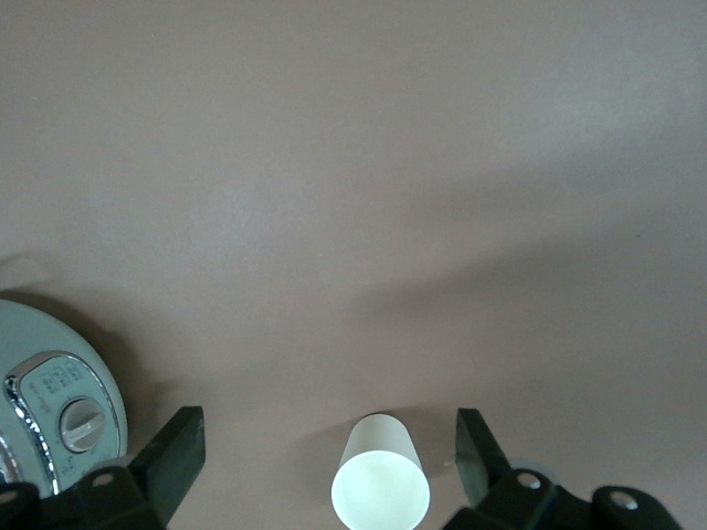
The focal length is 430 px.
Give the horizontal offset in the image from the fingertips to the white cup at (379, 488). 28 millimeters right
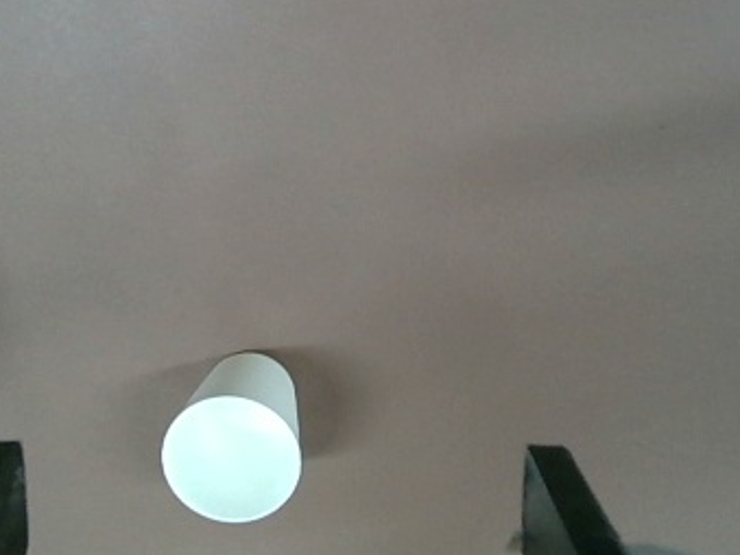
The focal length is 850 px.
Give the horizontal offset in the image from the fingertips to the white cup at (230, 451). 44 millimeters left
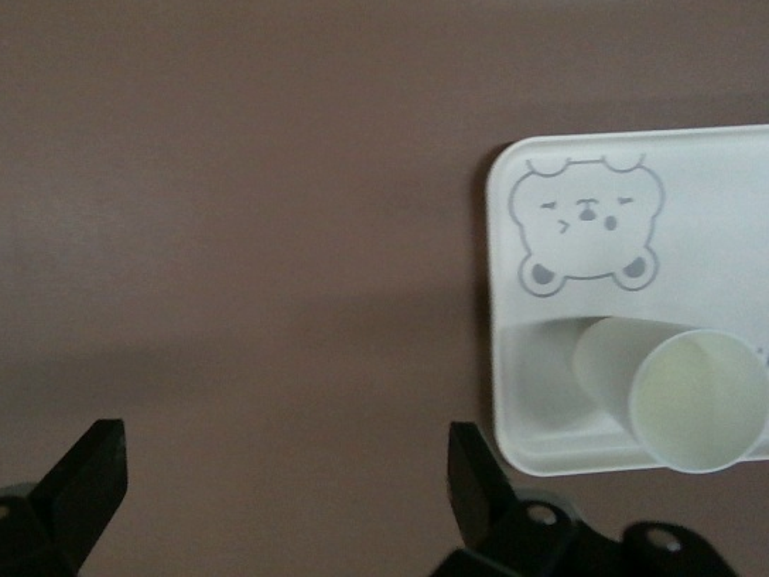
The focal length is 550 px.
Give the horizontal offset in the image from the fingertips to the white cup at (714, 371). 225 millimeters right
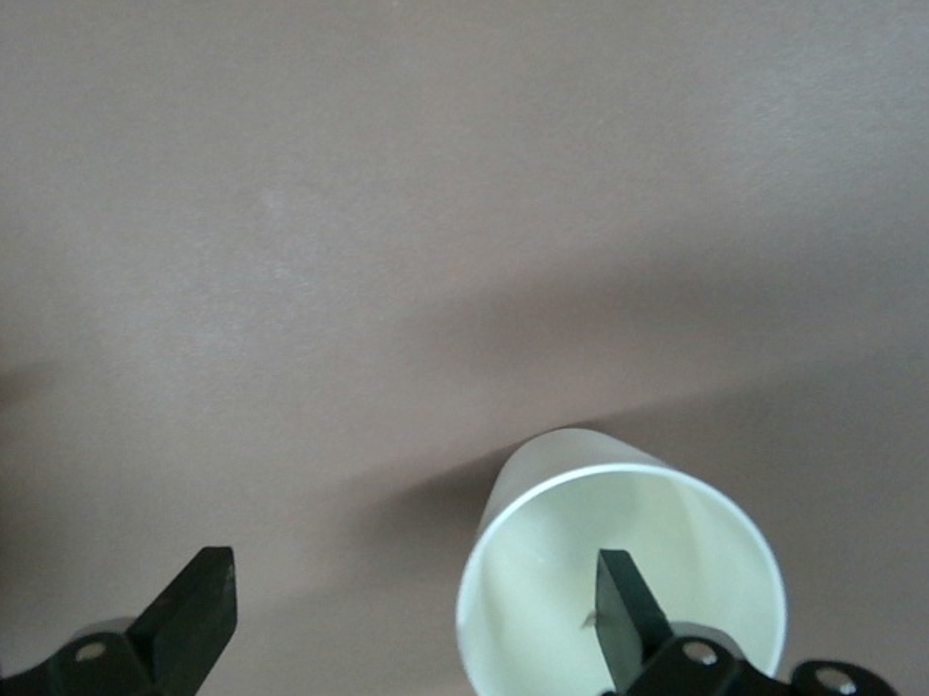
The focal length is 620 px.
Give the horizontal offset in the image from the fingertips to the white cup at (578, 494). 56 millimeters right
